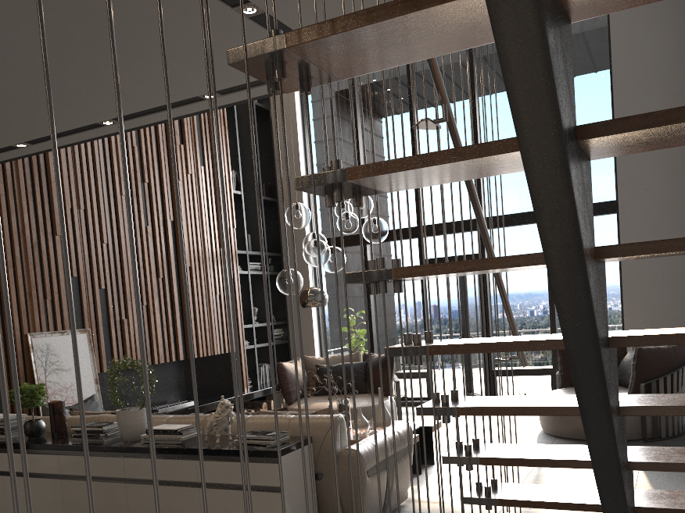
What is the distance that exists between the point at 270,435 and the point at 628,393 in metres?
4.03

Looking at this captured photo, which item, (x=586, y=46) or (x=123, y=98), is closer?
(x=123, y=98)

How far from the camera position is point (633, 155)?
846cm

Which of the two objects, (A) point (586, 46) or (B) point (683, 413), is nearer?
(B) point (683, 413)

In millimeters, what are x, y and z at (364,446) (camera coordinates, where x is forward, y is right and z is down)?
(4053, 133, 1151)

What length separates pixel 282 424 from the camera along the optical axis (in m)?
4.14

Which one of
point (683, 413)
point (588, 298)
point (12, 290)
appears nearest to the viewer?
point (588, 298)

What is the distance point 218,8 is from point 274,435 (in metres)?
2.24

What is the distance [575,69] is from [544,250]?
330 inches

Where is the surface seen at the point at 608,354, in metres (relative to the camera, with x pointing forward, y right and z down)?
(1.75, 0.68, 0.25)

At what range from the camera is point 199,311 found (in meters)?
8.21

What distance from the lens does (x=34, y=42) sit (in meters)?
2.95

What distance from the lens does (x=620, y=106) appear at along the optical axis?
856 cm

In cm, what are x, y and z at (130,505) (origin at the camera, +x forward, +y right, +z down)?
(411, -133, 156)

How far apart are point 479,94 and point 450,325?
771cm

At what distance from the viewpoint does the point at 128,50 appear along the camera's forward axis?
3.12 meters

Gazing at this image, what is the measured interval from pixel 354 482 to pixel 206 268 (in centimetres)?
498

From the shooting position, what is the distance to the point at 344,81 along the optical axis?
10445 millimetres

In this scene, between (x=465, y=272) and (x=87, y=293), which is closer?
(x=465, y=272)

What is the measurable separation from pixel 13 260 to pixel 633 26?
23.9 ft

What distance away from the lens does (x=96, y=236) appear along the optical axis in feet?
22.5

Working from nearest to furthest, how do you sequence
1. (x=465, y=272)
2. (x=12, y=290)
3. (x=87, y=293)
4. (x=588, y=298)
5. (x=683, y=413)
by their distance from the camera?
1. (x=588, y=298)
2. (x=465, y=272)
3. (x=683, y=413)
4. (x=12, y=290)
5. (x=87, y=293)

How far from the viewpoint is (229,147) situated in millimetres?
9765
